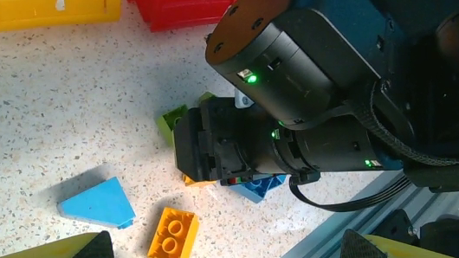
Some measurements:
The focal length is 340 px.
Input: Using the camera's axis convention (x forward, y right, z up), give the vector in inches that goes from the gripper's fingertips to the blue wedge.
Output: 7.0, -4.1, -1.1
